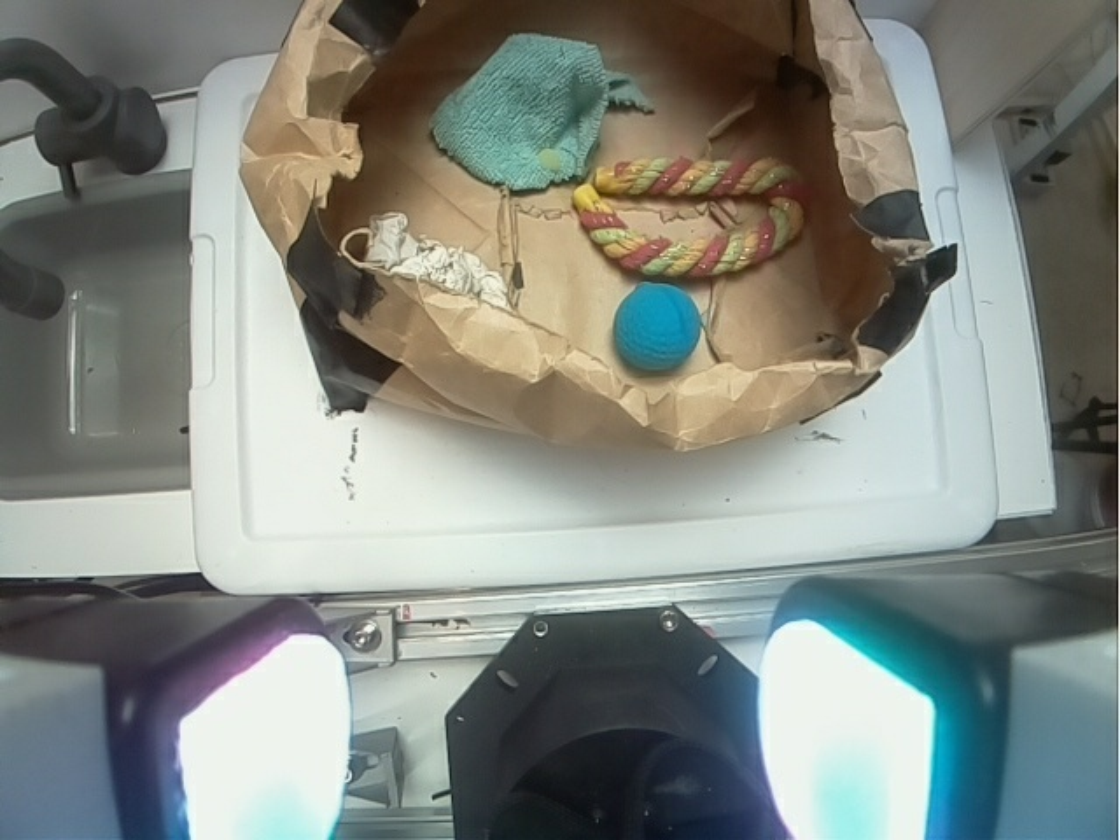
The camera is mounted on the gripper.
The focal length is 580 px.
camera depth of the white lid: 28.1 centimetres.
breadth of the blue cloth: 8.2 centimetres.
camera range to the basket: 18.2 centimetres.
